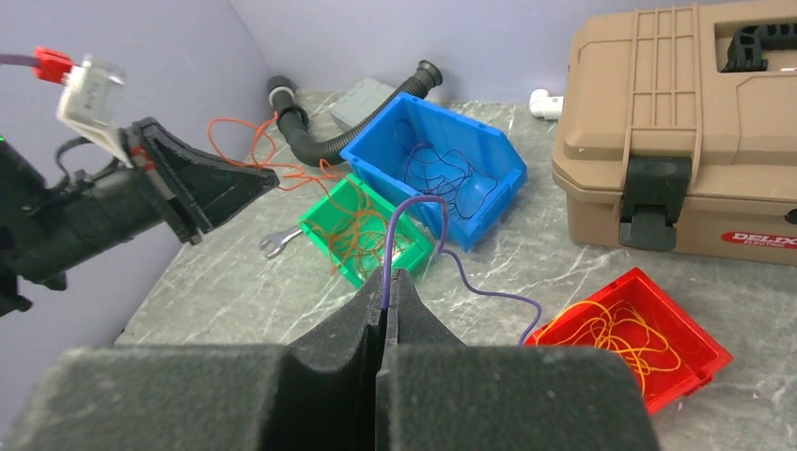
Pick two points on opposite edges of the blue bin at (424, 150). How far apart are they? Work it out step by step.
Real size ≈ 25.2 cm
Opposite edges: (376, 117), (504, 209)
Size in pixels = sqrt((504 - 376)^2 + (209 - 117)^2) = 158 px
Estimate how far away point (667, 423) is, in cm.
43.0
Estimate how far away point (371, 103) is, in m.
0.788
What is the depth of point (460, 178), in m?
0.684
